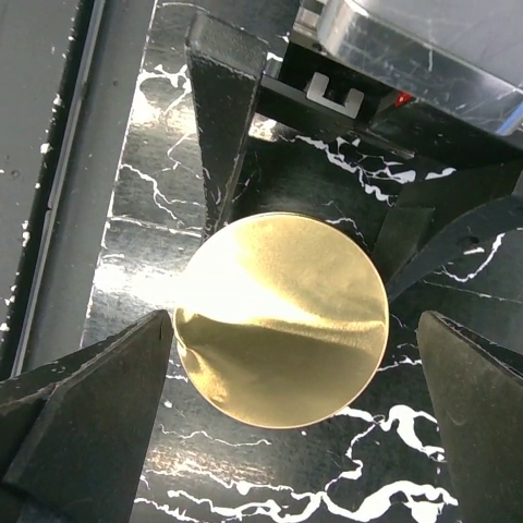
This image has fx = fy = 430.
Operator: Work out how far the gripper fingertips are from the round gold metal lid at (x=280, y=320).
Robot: 1.1 cm
